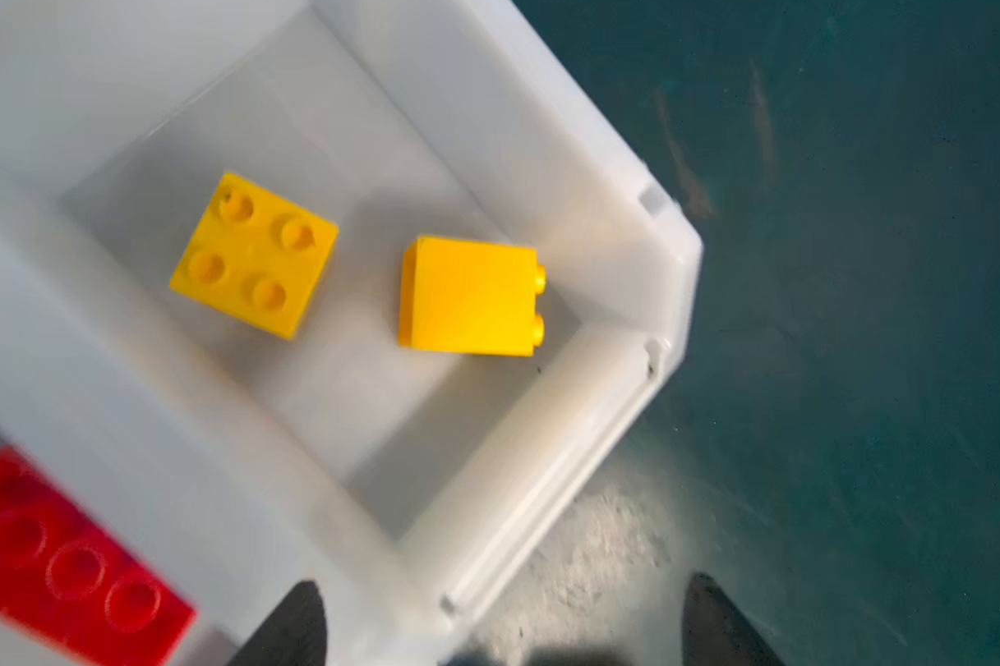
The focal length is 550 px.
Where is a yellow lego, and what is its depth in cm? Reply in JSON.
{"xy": [251, 264], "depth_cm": 14.2}
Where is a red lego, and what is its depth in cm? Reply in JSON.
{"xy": [16, 552], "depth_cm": 13.7}
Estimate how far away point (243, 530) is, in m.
0.106
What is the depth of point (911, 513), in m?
0.255
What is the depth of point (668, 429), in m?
0.222
